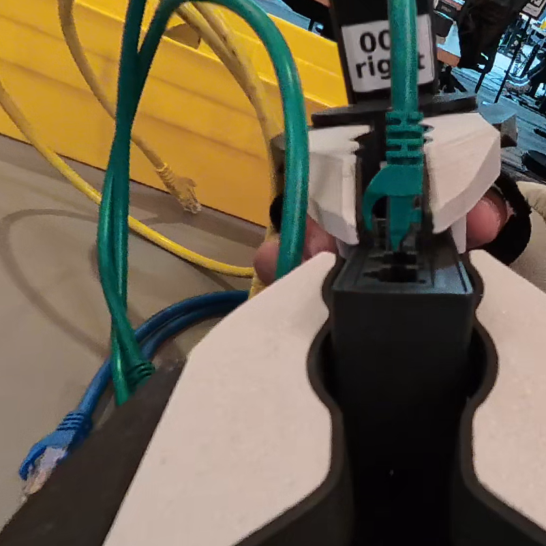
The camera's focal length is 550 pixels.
Question: Looking at this photo, is the black switch at column 401, row 364 farther from the camera than point column 399, row 185? Answer yes or no.
Answer: No.

Question: Looking at this photo, is point column 55, row 477 farther from the camera than point column 214, row 218? Answer yes or no.
Answer: No.

Question: Point column 268, row 437 is how far from the camera?
Answer: 80 mm or so.

Question: Distance of point column 496, row 400 from camera < 100 mm? Answer yes or no.
Answer: Yes.

Question: How far away from the viewer does point column 429, row 352 sit?
Answer: 87 mm from the camera.

